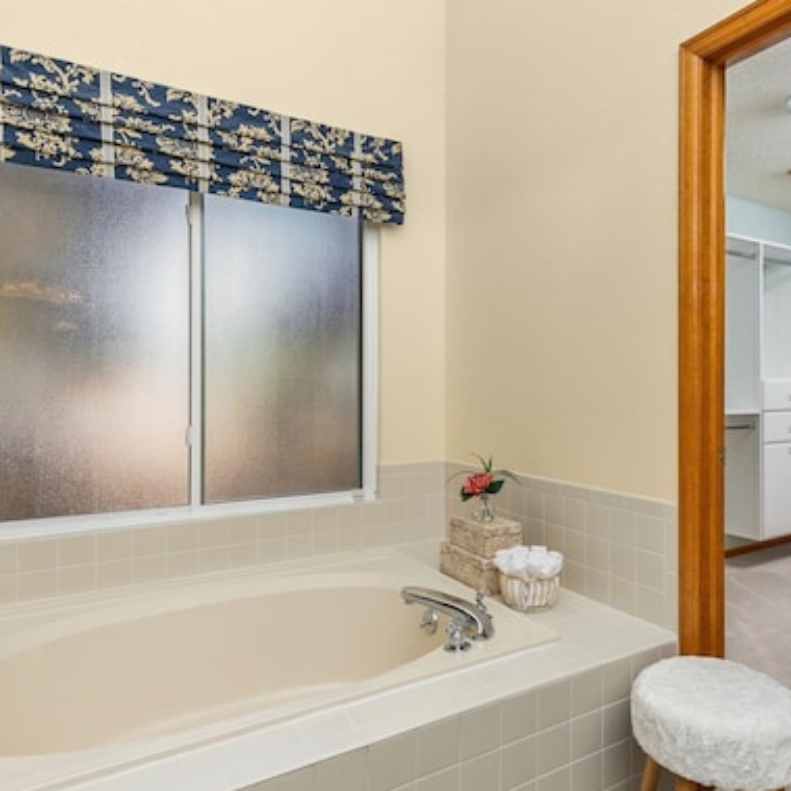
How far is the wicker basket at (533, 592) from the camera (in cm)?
190.4
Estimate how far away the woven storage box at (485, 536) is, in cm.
215.2
